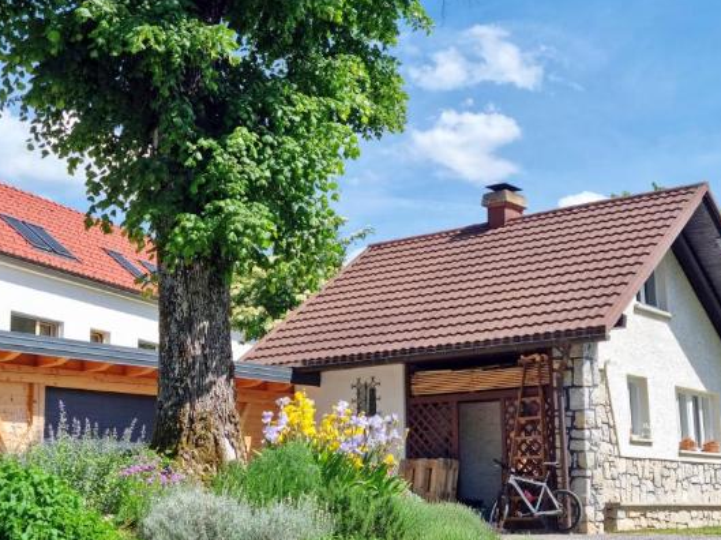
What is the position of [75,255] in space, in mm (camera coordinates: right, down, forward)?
(-6542, -325, 24888)

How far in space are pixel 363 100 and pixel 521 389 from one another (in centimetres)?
691

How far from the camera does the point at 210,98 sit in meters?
10.6

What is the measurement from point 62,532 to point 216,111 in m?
5.19

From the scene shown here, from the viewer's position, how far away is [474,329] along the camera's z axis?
1663 cm

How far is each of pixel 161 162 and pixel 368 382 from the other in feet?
28.3

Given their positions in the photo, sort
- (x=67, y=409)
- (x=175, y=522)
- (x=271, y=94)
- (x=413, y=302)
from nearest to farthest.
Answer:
(x=175, y=522) → (x=271, y=94) → (x=67, y=409) → (x=413, y=302)

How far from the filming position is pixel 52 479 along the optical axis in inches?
276

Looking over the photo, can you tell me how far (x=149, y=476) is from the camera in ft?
27.8

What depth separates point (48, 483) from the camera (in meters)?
6.90

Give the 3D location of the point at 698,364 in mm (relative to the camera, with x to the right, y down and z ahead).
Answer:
(6065, 1703, 19510)

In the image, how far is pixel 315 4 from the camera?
10178 mm

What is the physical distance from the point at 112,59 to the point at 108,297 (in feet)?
50.1

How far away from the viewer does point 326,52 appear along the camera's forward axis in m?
11.5

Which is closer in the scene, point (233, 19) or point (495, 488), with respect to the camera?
point (233, 19)

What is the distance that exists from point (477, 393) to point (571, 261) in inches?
106

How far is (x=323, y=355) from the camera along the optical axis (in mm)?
18102

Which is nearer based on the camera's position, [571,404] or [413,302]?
[571,404]

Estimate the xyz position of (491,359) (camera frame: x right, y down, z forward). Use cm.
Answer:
(203, 139, 1683)

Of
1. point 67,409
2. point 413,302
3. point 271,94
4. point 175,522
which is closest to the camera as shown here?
point 175,522

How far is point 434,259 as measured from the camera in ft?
65.8

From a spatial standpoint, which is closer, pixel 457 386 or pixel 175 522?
pixel 175 522

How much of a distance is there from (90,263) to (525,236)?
36.1 feet
